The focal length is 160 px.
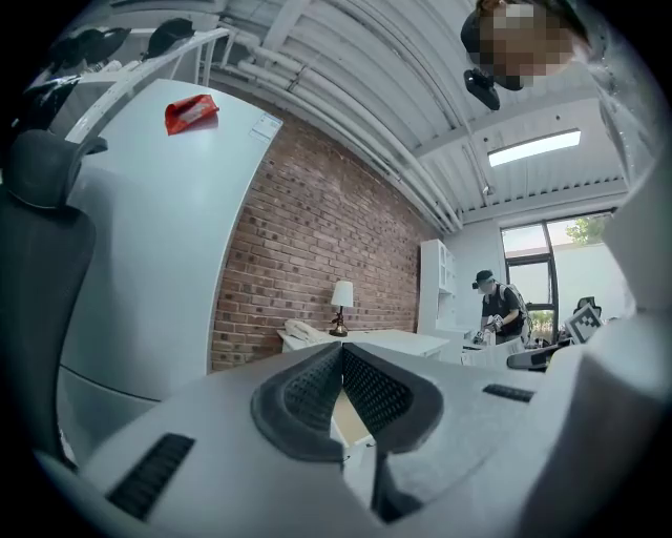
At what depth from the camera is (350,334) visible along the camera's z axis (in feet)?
3.657

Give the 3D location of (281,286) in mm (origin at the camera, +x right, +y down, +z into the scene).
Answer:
(-349, 122, 955)

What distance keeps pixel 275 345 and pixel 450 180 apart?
116.45 inches

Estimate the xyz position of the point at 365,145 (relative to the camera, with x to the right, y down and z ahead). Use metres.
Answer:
(0.283, -1.223, 1.355)

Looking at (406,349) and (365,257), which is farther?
(365,257)

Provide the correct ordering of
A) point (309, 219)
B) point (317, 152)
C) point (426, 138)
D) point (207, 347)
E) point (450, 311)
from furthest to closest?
1. point (450, 311)
2. point (426, 138)
3. point (317, 152)
4. point (309, 219)
5. point (207, 347)

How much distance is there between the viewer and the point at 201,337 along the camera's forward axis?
24.9 cm

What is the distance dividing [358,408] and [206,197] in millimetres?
434

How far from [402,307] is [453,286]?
1154mm

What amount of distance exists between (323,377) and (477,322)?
3143 mm

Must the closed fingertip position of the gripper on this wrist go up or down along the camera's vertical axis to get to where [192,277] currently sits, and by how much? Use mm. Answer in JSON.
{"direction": "up", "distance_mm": 31}

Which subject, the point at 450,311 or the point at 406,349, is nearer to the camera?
the point at 406,349

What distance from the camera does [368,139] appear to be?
49.26 inches

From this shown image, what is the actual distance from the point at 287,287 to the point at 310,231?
0.424 meters

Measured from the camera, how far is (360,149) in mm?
1442

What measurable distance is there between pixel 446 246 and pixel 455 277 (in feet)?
2.563

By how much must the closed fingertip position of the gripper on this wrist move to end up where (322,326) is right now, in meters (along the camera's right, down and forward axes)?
(-0.116, 0.376, 0.989)

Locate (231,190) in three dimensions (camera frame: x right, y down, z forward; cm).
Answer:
(-24.9, -17.9, 30.9)

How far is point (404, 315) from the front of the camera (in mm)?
1753

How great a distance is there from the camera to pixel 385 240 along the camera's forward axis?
5.373 ft

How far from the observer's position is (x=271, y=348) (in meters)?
0.868

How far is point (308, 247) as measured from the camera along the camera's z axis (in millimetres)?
1087

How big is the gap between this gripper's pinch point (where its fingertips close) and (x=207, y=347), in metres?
0.340

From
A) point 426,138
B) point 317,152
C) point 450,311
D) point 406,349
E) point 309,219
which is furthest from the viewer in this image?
point 450,311

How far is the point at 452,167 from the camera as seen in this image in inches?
67.10

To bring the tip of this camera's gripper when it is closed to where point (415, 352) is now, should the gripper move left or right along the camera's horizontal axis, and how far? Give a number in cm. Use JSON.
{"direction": "right", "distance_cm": 42.7}
